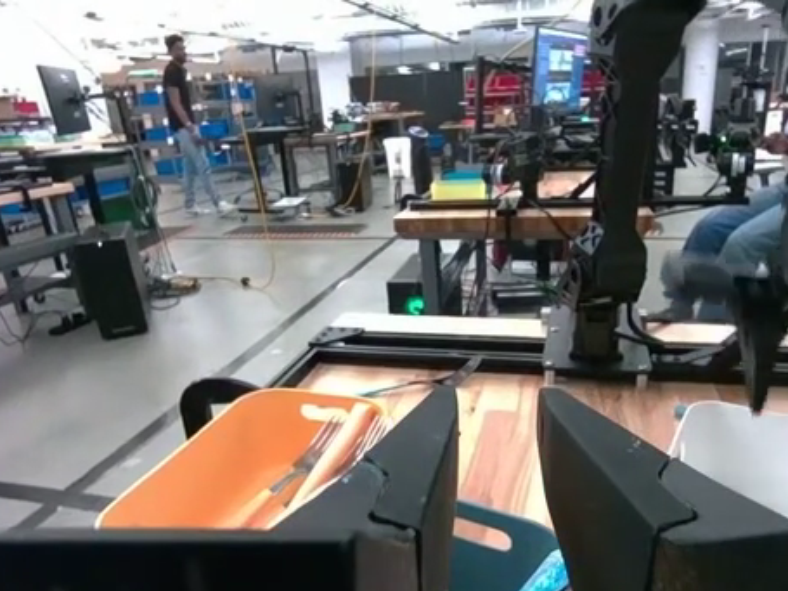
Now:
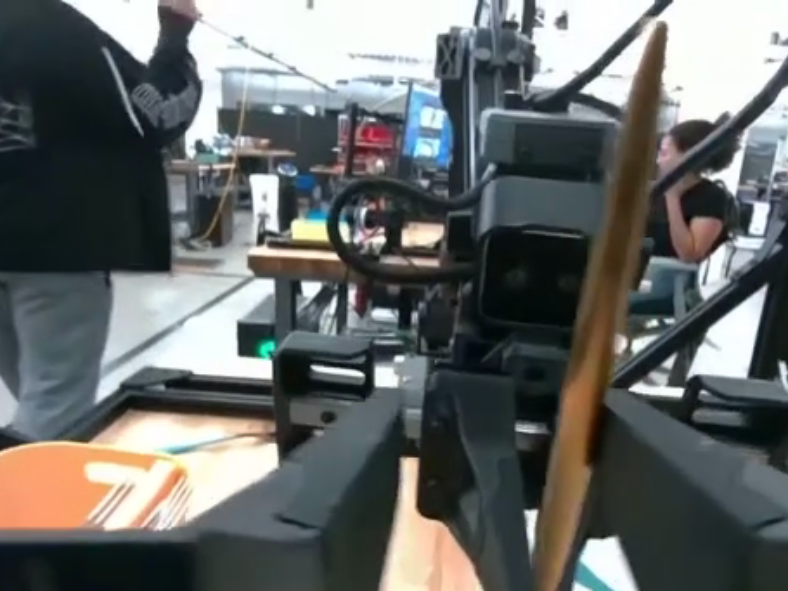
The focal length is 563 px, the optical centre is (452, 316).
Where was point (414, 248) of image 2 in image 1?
[551, 199]
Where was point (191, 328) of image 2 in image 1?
[344, 290]
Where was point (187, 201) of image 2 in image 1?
[329, 171]
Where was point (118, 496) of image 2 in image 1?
[329, 430]
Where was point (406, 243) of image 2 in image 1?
[542, 195]
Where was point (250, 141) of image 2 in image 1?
[381, 105]
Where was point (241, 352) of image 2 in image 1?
[392, 310]
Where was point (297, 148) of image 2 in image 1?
[425, 107]
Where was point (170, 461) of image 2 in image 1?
[366, 403]
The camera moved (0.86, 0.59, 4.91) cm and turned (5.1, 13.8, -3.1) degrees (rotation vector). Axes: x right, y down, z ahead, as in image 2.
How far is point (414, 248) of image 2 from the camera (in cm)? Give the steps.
In image 1: (551, 199)
Lens distortion: small
Without the rotation = (551, 199) rotated by (-5.1, -13.8, 3.1) degrees = (419, 254)
Disparity in y = 254 - 248 = 6 px, too small to triangulate
Depth by eye ~ 168.6 cm
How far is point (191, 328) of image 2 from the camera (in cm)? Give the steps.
In image 1: (344, 290)
Lens distortion: small
Without the rotation = (344, 290) rotated by (-5.1, -13.8, 3.1) degrees = (194, 330)
Disparity in x = 194 - 191 = 3 px, too small to triangulate
Depth by eye ~ 341.9 cm
